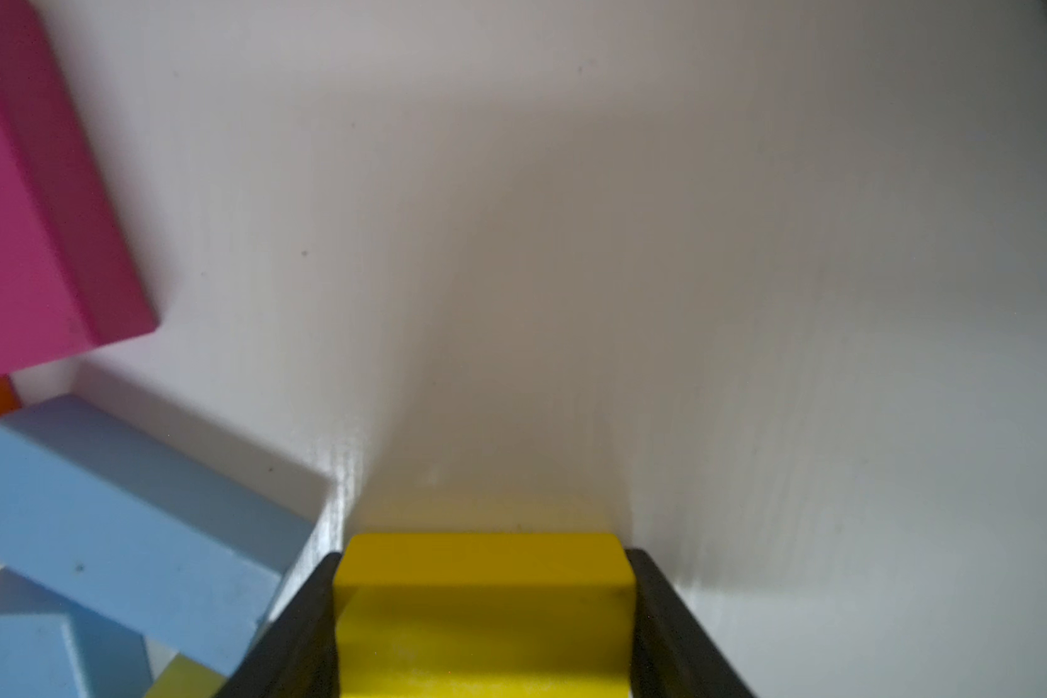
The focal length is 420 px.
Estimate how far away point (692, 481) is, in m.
0.10
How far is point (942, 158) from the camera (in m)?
0.08
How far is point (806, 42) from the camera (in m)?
0.08
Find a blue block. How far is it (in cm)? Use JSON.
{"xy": [101, 514], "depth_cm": 8.4}
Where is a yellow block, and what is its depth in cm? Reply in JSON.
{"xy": [478, 622], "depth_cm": 8.2}
